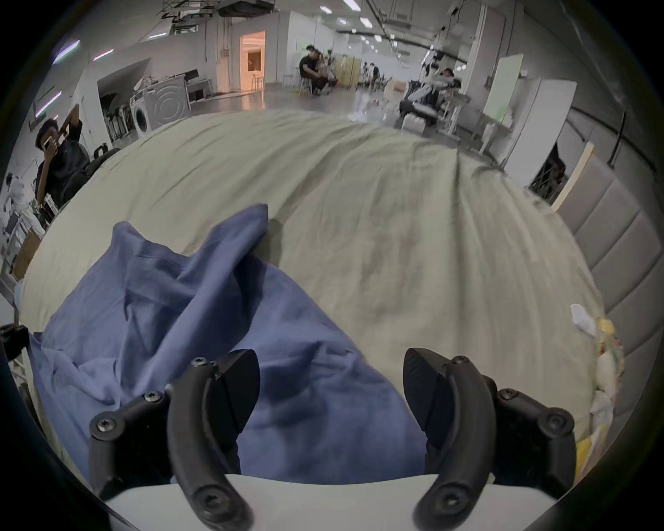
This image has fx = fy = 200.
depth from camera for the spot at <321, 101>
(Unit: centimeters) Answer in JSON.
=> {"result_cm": 306.0}
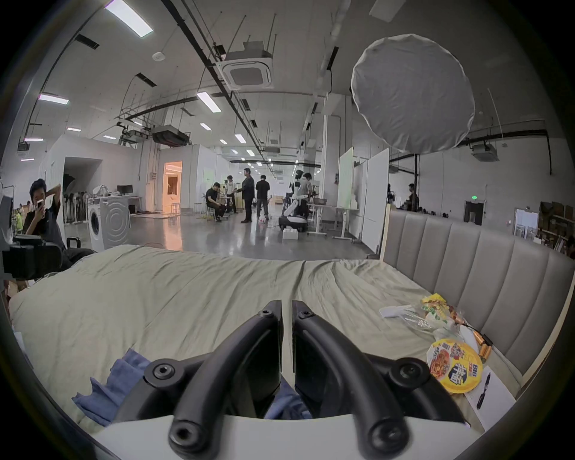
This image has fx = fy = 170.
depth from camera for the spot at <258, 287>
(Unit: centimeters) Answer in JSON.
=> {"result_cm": 66.2}
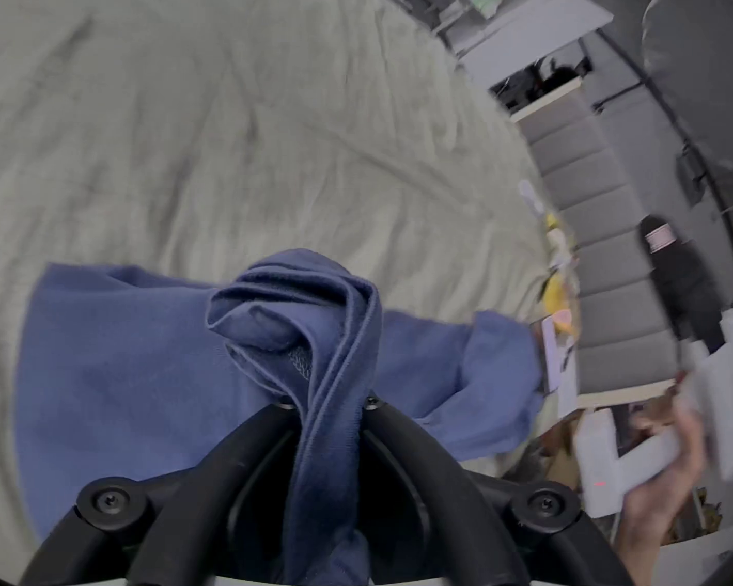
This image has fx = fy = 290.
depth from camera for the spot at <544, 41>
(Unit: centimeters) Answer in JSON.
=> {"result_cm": 167.1}
